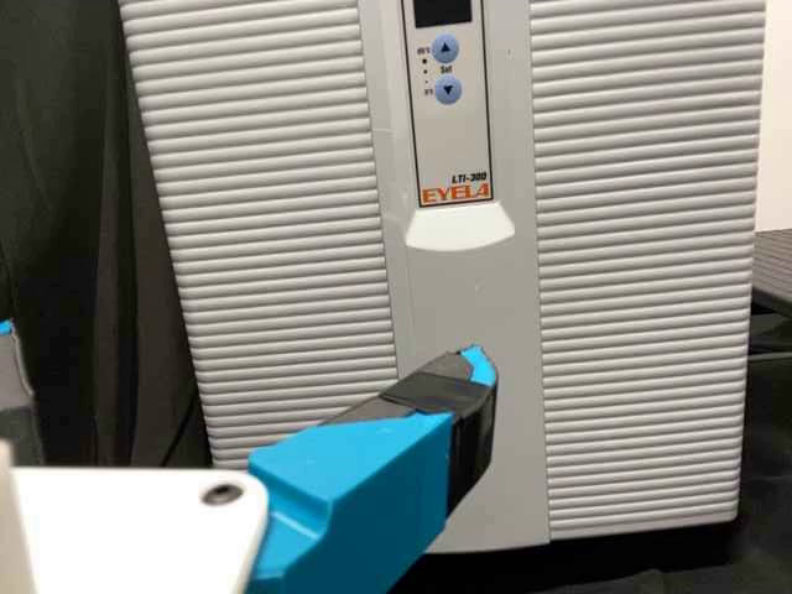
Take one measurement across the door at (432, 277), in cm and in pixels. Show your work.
Actual size ~ 31.9 cm
Endpoints: (176, 277), (749, 277)
Size in pixels = 749 - 176 = 573 px
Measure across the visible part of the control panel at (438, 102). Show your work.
Actual size ~ 3.9 cm
Endpoints: (411, 104), (486, 100)
Size in pixels = sqrt((486 - 411)**2 + (104 - 100)**2) = 75 px
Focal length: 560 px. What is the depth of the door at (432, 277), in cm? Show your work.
Depth = focal length * actual size / size in pixels = 560 * 31.9 / 573 = 31.2 cm
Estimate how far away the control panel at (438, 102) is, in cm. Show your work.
Depth = focal length * actual size / size in pixels = 560 * 3.9 / 75 = 29.1 cm
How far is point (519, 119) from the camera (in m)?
0.291
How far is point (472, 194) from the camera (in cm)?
30.1
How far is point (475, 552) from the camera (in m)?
0.352
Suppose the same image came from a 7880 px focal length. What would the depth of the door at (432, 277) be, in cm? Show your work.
Depth = focal length * actual size / size in pixels = 7880 * 31.9 / 573 = 438.7 cm
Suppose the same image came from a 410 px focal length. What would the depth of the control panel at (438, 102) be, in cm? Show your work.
Depth = focal length * actual size / size in pixels = 410 * 3.9 / 75 = 21.3 cm
